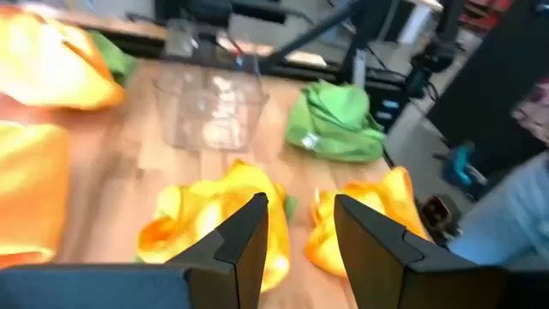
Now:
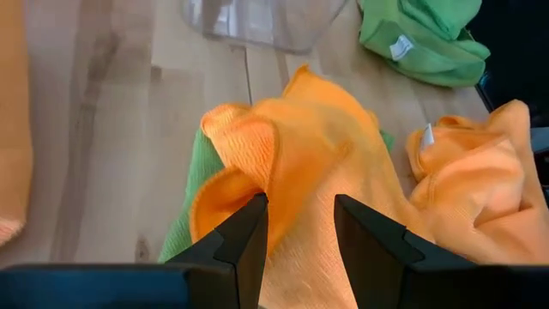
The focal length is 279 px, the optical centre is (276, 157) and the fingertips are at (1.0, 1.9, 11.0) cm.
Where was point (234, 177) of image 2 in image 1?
[167, 221]
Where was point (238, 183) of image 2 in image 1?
[170, 224]
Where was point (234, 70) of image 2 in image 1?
[191, 166]
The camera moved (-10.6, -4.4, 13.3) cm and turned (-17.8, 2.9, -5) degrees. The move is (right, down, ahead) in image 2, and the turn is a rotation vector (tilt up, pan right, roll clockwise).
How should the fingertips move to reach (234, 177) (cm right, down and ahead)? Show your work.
In image 1: (167, 221)
Lens distortion: small
Corrected for the turn = (167, 221) rotated by (17.8, -2.9, 5) degrees = (151, 123)
Parallax in x = 151 - 234 = -83 px
Pixels from centre = 151 - 276 = -125 px
Depth = (focal length × move right - pixels from centre × move ahead) / parallax = (279 × (-10.6) - (-125) × 13.3) / (-83) = (-2957.4 - (-1662.5)) / (-83) = -1294.9 / (-83) = 15.6 cm
Right of the camera = (x - centre x) × depth / focal length = (234 - 276) × 15.6 / 279 = -2.3 cm
Down from the camera = (y - centre y) × depth / focal length = (177 - 157) × 15.6 / 279 = 1.1 cm
From the fingertips = (right, down, depth) - fingertips = (-2.3, 1.1, 15.6) - (1.0, 1.9, 11.0) = (-3.3, -0.8, 4.6) cm
Between the fingers? no
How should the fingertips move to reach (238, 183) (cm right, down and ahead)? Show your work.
In image 1: (170, 224)
Lens distortion: small
Corrected for the turn = (170, 224) rotated by (17.8, -2.9, 5) degrees = (154, 127)
Parallax in x = 154 - 238 = -84 px
Pixels from centre = 154 - 276 = -122 px
Depth = (focal length × move right - pixels from centre × move ahead) / parallax = (279 × (-10.6) - (-122) × 13.3) / (-84) = (-2957.4 - (-1622.6)) / (-84) = -1334.8 / (-84) = 15.9 cm
Right of the camera = (x - centre x) × depth / focal length = (238 - 276) × 15.9 / 279 = -2.2 cm
Down from the camera = (y - centre y) × depth / focal length = (183 - 157) × 15.9 / 279 = 1.5 cm
From the fingertips = (right, down, depth) - fingertips = (-2.2, 1.5, 15.9) - (1.0, 1.9, 11.0) = (-3.2, -0.4, 4.9) cm
Between the fingers? no
